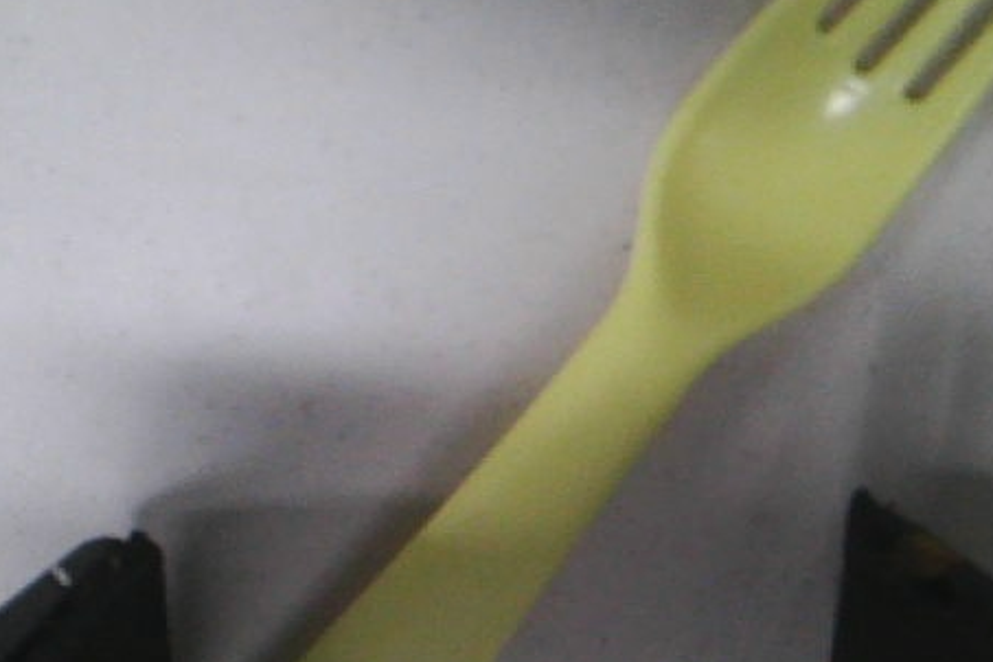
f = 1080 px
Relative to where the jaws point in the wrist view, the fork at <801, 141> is 0.048 metres up.
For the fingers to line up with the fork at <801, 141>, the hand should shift 0.031 metres to the right.
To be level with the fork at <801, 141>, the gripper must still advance 0.014 metres.
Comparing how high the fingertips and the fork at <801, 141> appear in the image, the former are lower.
